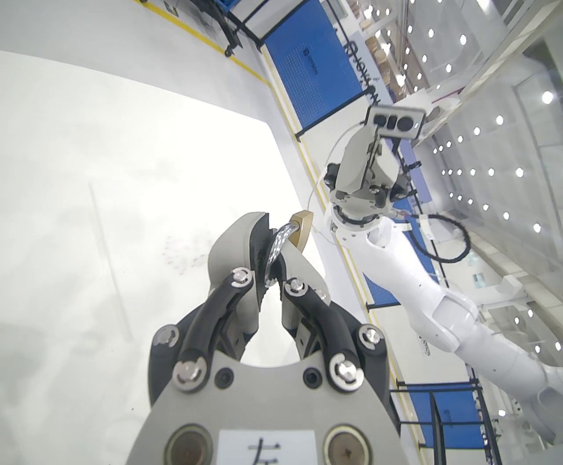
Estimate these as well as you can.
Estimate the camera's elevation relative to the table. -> about 28.9 centimeters
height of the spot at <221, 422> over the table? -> about 23.9 centimeters
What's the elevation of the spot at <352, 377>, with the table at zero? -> about 26.7 centimeters
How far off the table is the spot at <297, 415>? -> about 25.5 centimeters
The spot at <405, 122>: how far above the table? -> about 32.9 centimeters
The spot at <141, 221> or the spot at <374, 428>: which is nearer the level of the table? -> the spot at <141, 221>
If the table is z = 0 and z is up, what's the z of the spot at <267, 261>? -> about 22.3 centimeters
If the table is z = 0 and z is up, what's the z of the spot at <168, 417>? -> about 22.8 centimeters
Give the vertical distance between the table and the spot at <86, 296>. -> about 0.0 centimeters
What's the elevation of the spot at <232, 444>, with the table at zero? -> about 24.3 centimeters
